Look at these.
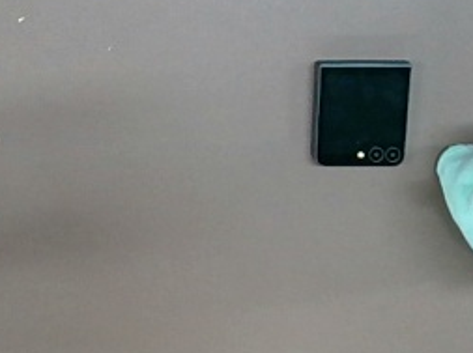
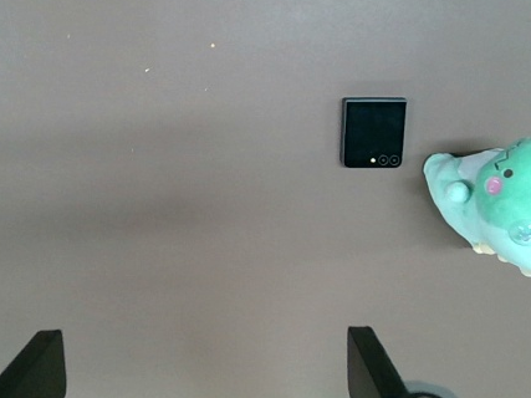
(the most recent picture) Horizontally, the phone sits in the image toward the right.
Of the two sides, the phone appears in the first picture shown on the right.
